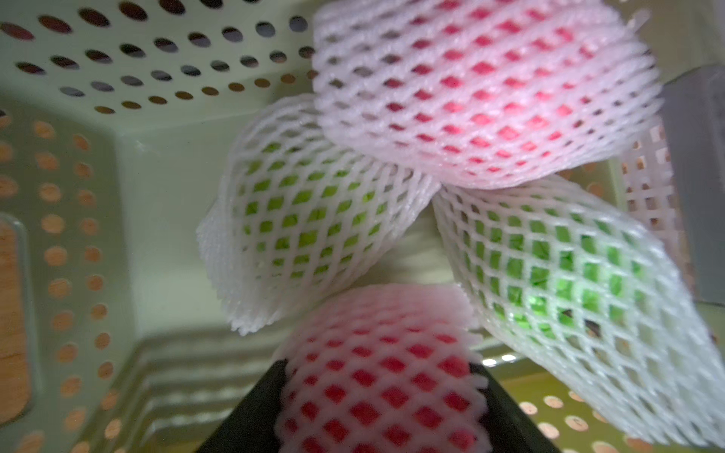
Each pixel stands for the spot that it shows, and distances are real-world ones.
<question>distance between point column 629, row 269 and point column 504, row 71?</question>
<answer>7.3 centimeters.</answer>
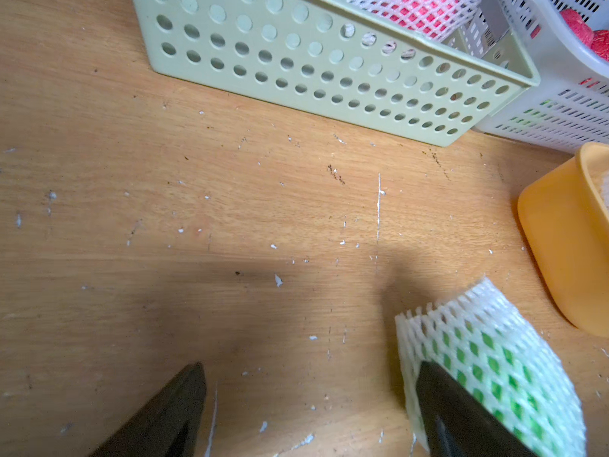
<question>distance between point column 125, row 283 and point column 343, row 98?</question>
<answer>18.5 centimeters.</answer>
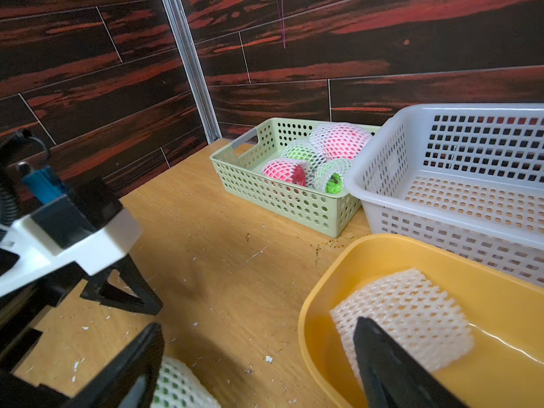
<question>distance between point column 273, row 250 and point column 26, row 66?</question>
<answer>64.1 centimeters.</answer>
